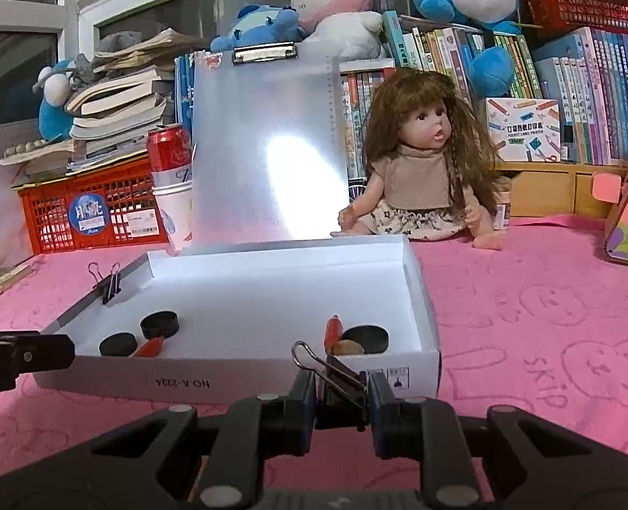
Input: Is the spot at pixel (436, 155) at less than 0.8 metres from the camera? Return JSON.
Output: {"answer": true}
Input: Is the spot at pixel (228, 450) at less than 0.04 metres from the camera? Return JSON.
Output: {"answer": false}
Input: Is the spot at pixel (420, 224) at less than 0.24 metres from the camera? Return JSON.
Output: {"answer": false}
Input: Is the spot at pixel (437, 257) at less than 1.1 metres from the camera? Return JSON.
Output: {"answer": true}
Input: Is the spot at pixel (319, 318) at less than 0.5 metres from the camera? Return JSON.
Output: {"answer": true}
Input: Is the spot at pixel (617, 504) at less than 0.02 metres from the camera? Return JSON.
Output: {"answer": false}
